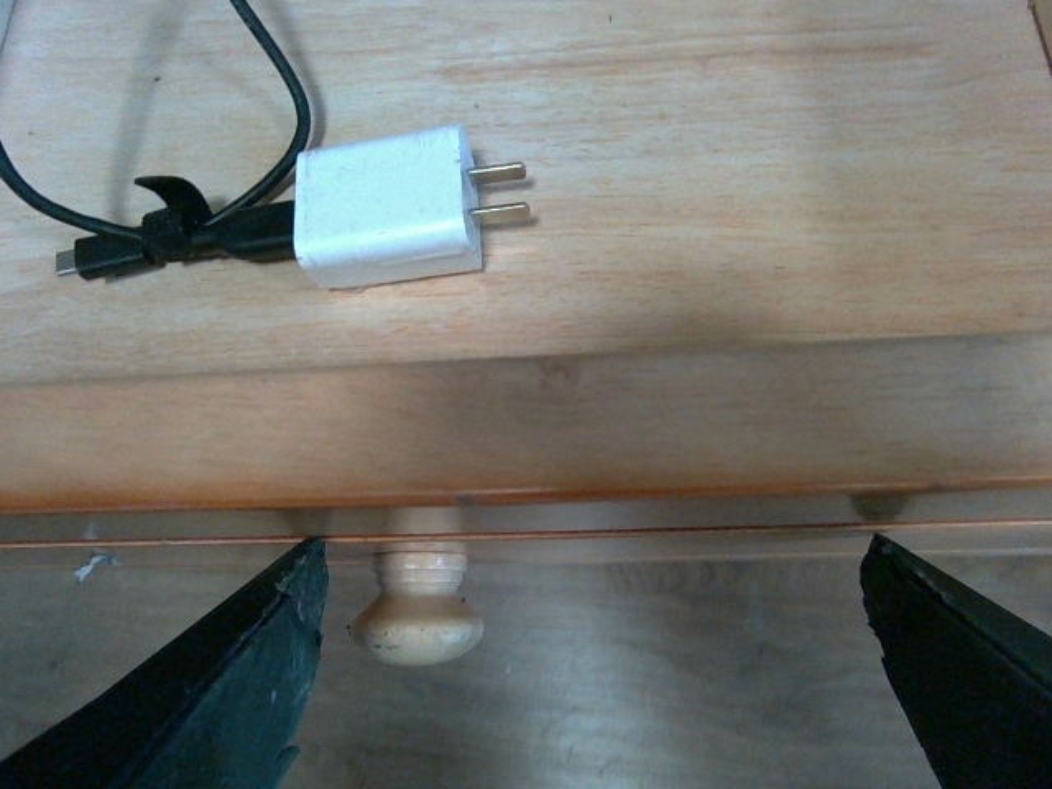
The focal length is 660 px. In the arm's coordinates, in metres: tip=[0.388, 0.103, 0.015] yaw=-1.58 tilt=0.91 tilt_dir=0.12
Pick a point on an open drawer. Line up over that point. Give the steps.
Open drawer: pixel (740, 132)
Going straight down, the gripper lands at: (578, 549)
Offset right in the picture ≈ 0.041 m
Offset up in the picture ≈ 0.115 m
Picture right, in the arm's axes = (cos(yaw), sin(yaw)) = (cos(-1.58), sin(-1.58)) = (-0.009, -1.000)
Picture up, in the arm's axes = (-sin(yaw), cos(yaw)) = (1.000, -0.009)
Move = offset right · picture right + offset up · picture up = 0.041 · (-0.009, -1.000) + 0.115 · (1.000, -0.009) = (0.115, -0.042) m
Goal = tip + move = (0.388, 0.103) + (0.115, -0.042) = (0.503, 0.061) m
Distance to move = √(0.115² + (-0.042)²) = 0.122 m
Already lined up (within 0.02 m)? 0.122 ≥ 0.02, so no
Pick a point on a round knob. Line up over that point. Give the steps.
Round knob: pixel (418, 610)
Going straight down, the gripper lands at: (578, 549)
Offset right in the picture ≈ -0.024 m
Offset up in the picture ≈ -0.009 m
Picture right, in the arm's axes = (cos(yaw), sin(yaw)) = (cos(-1.58), sin(-1.58)) = (-0.009, -1.000)
Picture up, in the arm's axes = (-sin(yaw), cos(yaw)) = (1.000, -0.009)
Move = offset right · picture right + offset up · picture up = -0.024 · (-0.009, -1.000) + (-0.009) · (1.000, -0.009) = (-0.009, 0.024) m
Goal = tip + move = (0.388, 0.103) + (-0.009, 0.024) = (0.379, 0.127) m
Distance to move = √((-0.009)² + 0.024²) = 0.026 m
Already lined up (within 0.02 m)? 0.026 ≥ 0.02, so no
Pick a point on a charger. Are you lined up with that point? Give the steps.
Charger: pixel (385, 209)
Going straight down, the gripper lands at: (578, 549)
Offset right in the picture ≈ -0.043 m
Offset up in the picture ≈ 0.077 m
Picture right, in the arm's axes = (cos(yaw), sin(yaw)) = (cos(-1.58), sin(-1.58)) = (-0.009, -1.000)
Picture up, in the arm's axes = (-sin(yaw), cos(yaw)) = (1.000, -0.009)
Move = offset right · picture right + offset up · picture up = -0.043 · (-0.009, -1.000) + 0.077 · (1.000, -0.009) = (0.077, 0.042) m
Goal = tip + move = (0.388, 0.103) + (0.077, 0.042) = (0.465, 0.145) m
Distance to move = √(0.077² + 0.042²) = 0.088 m
Lined up (within 0.02 m)? 0.088 ≥ 0.02, so no
